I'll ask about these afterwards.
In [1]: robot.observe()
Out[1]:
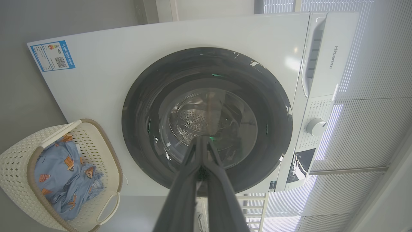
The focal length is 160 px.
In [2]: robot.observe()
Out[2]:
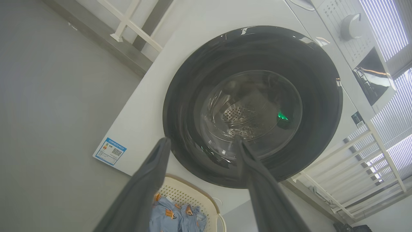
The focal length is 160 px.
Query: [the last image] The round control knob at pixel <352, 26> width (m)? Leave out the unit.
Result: 0.046
